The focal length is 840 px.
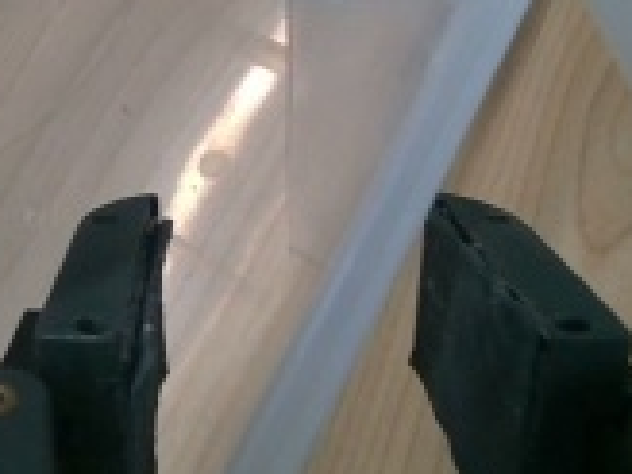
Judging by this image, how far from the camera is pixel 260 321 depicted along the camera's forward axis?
17.2 centimetres

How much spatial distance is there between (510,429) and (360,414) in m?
0.09

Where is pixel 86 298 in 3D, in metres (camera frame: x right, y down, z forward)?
(-0.022, 0.006, 0.078)

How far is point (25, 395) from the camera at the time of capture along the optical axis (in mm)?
68

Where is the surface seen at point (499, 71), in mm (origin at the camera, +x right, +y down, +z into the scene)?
(40, -37, 193)

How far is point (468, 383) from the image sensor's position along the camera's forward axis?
0.299 feet

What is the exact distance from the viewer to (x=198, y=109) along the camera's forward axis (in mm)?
187

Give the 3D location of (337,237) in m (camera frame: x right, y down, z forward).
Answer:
(0.004, 0.000, 0.178)

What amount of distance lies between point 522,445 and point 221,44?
136 mm

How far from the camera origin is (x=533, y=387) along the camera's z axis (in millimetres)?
77

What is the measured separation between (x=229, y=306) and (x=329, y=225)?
0.03m

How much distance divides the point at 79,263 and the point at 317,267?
0.310 feet

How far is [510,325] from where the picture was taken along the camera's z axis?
81 mm

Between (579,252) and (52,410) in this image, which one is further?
(579,252)

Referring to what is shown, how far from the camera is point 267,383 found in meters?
0.17

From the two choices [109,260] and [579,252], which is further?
[579,252]

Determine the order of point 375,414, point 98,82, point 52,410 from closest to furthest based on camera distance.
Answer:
point 52,410 < point 375,414 < point 98,82

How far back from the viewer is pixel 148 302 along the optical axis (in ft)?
0.27

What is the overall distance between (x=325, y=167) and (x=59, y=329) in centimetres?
11.6

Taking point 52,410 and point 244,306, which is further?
point 244,306

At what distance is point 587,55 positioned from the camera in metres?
0.20

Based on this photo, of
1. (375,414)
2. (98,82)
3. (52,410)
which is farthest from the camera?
(98,82)
